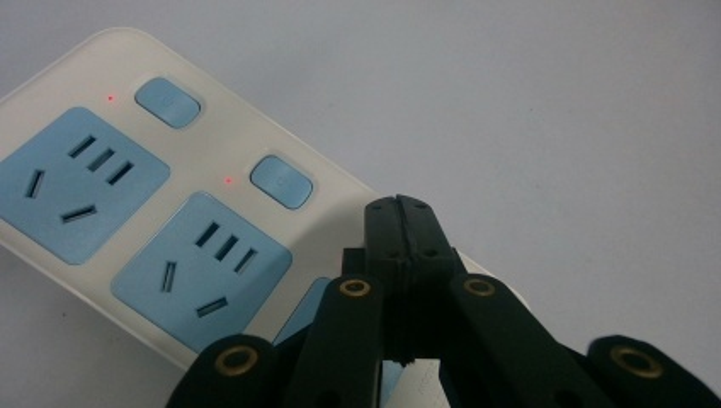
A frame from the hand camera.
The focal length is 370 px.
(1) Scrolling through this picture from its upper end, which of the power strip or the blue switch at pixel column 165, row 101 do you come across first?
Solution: The blue switch.
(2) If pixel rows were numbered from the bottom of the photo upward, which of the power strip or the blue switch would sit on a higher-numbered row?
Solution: The blue switch.
